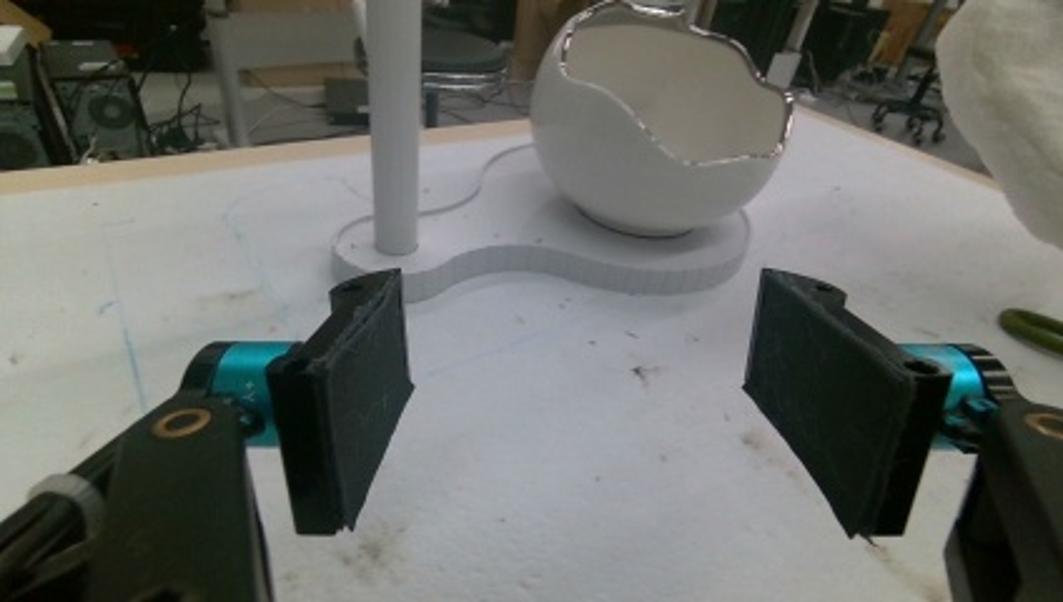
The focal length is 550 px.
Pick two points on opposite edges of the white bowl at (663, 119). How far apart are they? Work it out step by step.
Physical size ≈ 12.4 cm
Edge pixels: (543, 65), (763, 185)
Apparent size = √((763 − 543)² + (185 − 65)²) = 251 px
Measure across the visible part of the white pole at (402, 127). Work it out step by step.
Physical size ≈ 1.9 cm
Edge pixels: (372, 127), (419, 127)
Apparent size = 419 − 372 = 47 px
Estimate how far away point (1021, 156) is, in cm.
26.4
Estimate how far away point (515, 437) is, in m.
0.20
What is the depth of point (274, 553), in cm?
15.3
